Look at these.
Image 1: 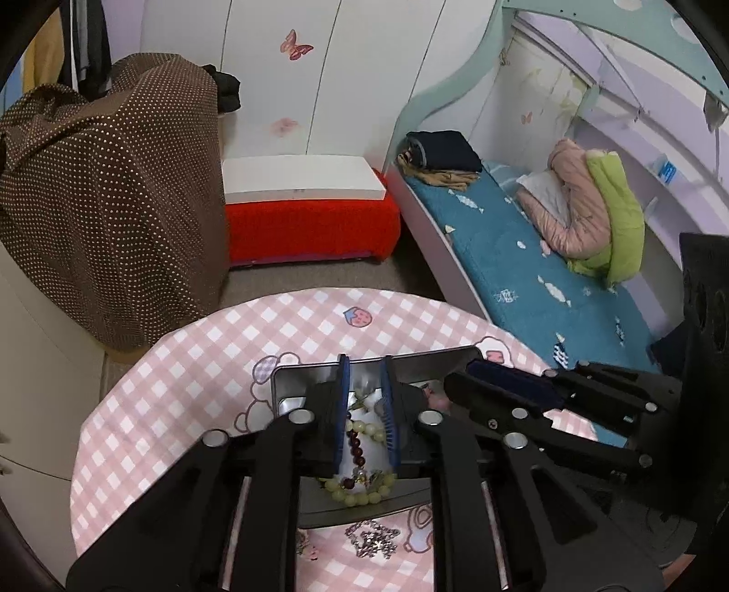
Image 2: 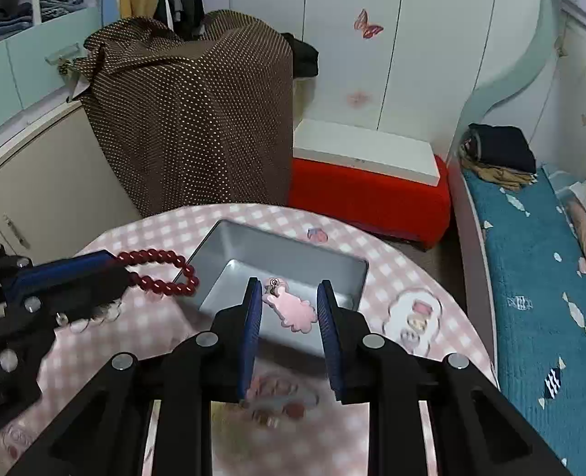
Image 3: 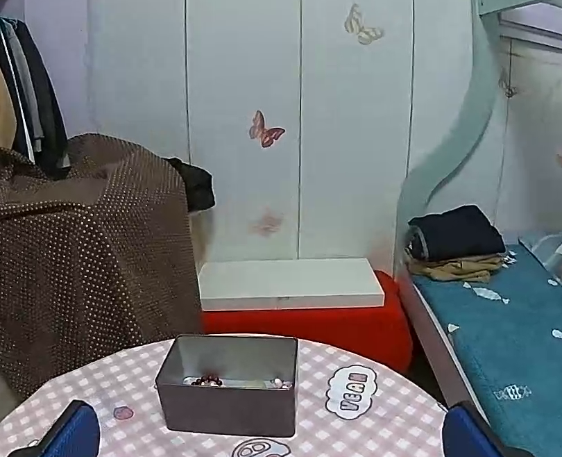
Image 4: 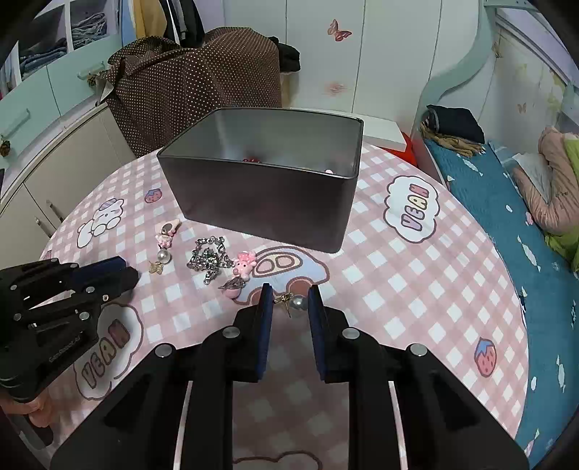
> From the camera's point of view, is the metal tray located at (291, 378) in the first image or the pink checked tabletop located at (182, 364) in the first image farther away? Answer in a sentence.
The pink checked tabletop is farther.
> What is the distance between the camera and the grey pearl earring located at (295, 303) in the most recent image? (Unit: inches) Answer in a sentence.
It's 5.3 in away.
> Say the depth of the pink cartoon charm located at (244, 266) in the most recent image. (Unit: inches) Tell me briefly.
6.0 in.
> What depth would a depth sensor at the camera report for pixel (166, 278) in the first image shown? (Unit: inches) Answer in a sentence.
Its depth is about 17.5 in.
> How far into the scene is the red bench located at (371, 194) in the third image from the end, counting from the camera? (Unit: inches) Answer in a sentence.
The red bench located at (371, 194) in the third image from the end sits about 42.8 in away.
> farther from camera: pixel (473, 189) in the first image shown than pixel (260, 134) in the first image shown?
yes
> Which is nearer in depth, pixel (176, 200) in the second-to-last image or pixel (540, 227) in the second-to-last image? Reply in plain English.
Pixel (176, 200) in the second-to-last image, by the look of it.
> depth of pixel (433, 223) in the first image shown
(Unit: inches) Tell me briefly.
Roughly 37.3 in.
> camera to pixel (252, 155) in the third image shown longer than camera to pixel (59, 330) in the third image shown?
yes
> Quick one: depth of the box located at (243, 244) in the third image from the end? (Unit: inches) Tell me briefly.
Close to 11.0 in.
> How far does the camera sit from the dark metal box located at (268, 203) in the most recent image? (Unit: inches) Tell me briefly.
5.6 in from the camera.
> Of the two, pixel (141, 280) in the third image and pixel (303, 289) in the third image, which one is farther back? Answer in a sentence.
The more distant is pixel (303, 289) in the third image.
